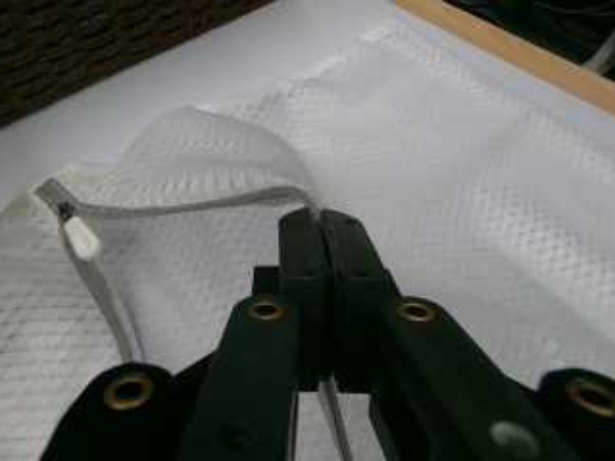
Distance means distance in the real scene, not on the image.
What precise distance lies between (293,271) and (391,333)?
2.3cm

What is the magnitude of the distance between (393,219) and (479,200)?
5.5cm

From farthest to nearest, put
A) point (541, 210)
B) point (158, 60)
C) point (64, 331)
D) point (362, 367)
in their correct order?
point (158, 60)
point (541, 210)
point (64, 331)
point (362, 367)

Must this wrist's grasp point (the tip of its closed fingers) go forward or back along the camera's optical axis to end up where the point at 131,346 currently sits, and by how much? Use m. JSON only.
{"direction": "forward", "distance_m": 0.077}

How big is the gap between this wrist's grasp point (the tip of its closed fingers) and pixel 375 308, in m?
0.035

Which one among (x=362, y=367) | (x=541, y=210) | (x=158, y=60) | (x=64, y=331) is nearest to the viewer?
(x=362, y=367)

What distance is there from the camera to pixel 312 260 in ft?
0.290

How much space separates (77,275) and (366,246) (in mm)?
162

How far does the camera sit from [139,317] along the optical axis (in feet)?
0.653

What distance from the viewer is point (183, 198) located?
17.4 cm

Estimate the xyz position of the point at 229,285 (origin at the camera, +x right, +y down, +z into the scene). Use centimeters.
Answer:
(-4.0, 2.8, 20.9)

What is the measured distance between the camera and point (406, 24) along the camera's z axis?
33.6 cm

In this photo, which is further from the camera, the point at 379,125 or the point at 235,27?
the point at 235,27

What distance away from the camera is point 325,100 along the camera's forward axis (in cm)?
28.9

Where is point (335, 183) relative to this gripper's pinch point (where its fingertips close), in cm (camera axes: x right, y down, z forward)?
(1.5, -3.5, 13.9)

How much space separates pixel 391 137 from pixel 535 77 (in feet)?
0.448

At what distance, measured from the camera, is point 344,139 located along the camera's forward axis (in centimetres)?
27.2

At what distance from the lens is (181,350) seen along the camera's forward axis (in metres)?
0.192

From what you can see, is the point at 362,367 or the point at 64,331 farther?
the point at 64,331

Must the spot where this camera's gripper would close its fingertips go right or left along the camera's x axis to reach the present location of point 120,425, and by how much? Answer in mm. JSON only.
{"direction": "left", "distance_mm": 25}

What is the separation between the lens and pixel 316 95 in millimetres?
291

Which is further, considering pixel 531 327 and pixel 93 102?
pixel 93 102

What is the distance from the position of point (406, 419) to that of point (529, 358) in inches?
6.44

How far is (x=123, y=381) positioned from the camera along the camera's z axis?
59mm

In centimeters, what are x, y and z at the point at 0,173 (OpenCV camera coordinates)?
(-18.7, -3.5, 24.1)

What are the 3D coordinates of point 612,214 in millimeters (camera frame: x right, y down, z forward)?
(177, -10, 254)
